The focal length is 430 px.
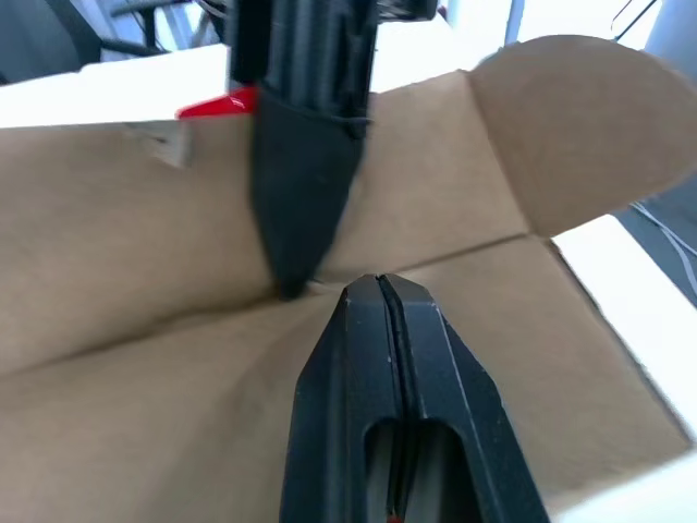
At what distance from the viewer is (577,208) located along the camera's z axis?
11.1 cm

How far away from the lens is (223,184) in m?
0.104

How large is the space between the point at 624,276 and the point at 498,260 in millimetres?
165

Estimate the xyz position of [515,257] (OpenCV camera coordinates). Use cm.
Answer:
(4.5, -0.1, 11.6)

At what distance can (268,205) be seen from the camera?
10.3 centimetres

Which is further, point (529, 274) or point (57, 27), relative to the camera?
point (57, 27)

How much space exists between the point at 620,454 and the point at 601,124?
0.075m

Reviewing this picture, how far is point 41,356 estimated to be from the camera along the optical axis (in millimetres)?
101

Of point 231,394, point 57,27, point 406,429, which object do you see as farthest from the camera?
point 57,27

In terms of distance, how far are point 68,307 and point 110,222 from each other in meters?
0.022

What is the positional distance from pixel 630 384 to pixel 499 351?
0.026 m

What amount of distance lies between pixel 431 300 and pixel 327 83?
56 millimetres

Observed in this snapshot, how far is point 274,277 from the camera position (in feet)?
0.353

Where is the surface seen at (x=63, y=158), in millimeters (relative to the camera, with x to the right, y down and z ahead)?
(-63, -23, 94)

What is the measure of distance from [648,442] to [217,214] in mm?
102

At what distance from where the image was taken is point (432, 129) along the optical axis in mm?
123

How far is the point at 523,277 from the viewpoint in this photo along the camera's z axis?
11.0 cm

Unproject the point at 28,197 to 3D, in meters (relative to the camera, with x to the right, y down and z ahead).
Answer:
(-0.071, -0.014, 0.094)

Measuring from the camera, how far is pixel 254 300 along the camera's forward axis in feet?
0.354

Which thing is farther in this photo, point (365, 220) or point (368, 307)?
point (365, 220)

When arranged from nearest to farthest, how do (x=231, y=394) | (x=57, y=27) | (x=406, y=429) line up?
(x=406, y=429), (x=231, y=394), (x=57, y=27)

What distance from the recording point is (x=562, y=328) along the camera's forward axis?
3.86 inches

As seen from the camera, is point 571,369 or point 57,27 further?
point 57,27
